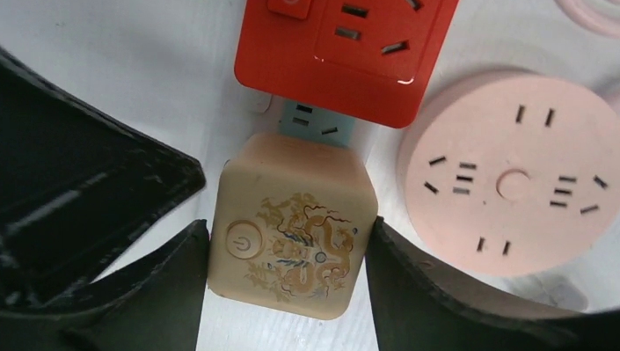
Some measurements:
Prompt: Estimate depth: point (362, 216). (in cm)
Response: Roughly 13.1 cm.

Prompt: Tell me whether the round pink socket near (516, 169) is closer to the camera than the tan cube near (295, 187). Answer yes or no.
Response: no

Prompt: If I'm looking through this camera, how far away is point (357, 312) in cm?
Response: Looks like 24.7 cm.

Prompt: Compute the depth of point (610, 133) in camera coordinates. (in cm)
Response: About 17.1 cm from the camera.

